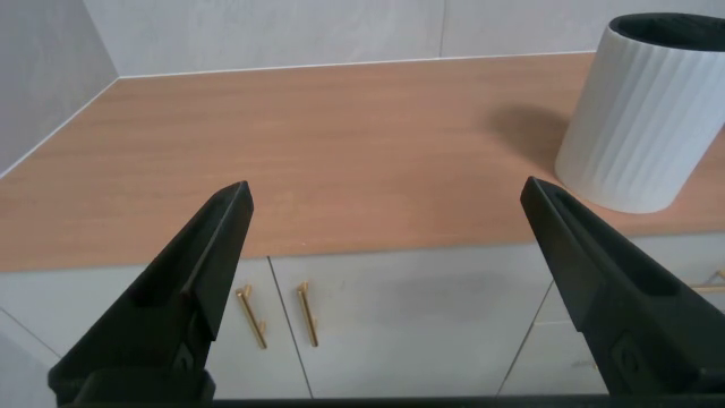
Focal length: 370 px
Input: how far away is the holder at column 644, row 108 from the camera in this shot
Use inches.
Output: 14 inches
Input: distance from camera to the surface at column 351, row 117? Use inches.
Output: 25 inches
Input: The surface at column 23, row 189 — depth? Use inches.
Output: 21 inches
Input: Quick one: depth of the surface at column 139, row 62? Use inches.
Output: 32 inches
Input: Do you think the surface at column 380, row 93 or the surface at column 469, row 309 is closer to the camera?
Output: The surface at column 469, row 309
